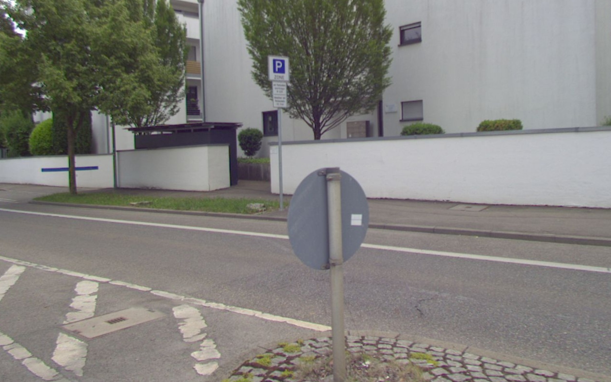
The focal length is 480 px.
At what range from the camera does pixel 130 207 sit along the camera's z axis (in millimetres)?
14218

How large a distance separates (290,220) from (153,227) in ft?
9.56

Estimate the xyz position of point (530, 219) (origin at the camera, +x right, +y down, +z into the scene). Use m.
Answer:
(4.07, 0.50, 8.73)

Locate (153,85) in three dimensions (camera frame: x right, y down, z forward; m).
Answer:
(-5.66, -3.83, 17.88)

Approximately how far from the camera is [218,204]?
42.2 feet

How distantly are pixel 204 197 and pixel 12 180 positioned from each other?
75.8 feet

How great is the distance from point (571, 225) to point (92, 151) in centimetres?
3129

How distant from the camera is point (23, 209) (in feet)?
52.6

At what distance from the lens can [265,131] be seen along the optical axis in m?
22.4

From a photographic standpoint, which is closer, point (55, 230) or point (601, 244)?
point (601, 244)

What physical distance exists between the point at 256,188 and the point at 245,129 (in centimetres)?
482

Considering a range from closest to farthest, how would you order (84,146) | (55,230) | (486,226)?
1. (486,226)
2. (55,230)
3. (84,146)

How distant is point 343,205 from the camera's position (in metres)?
12.0

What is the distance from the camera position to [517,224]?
27.3ft

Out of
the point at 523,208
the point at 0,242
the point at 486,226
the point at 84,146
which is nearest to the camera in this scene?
the point at 486,226

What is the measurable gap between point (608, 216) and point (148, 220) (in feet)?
32.0

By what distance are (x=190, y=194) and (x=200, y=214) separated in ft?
16.2

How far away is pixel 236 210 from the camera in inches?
471

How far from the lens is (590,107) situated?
43.9 ft

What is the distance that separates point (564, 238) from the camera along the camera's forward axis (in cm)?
743

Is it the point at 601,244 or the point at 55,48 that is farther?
the point at 55,48

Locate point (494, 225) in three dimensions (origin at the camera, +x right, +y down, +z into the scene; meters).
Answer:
(3.29, 0.58, 8.40)

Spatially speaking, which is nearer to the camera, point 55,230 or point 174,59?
point 55,230
